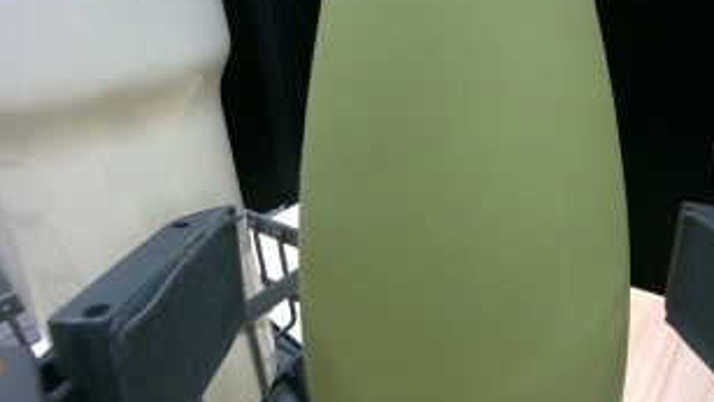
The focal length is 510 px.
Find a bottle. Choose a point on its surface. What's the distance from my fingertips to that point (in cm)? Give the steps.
Where the fingertips would meet: at (458, 224), depth ≈ 11.4 cm
Bottle: at (463, 201), depth ≈ 7.1 cm
Ahead = object depth − fingertip depth = 7.1 − 11.4 = -4.3 cm
Right of the fingertips ≈ -0.3 cm
Down from the fingertips ≈ -0.6 cm
Distance = √(ahead² + right² + down²) = √((-4.3)² + (-0.3)² + (-0.6)²) = 4.4 cm
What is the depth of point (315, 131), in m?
0.08
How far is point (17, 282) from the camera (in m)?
0.16
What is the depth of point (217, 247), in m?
0.09
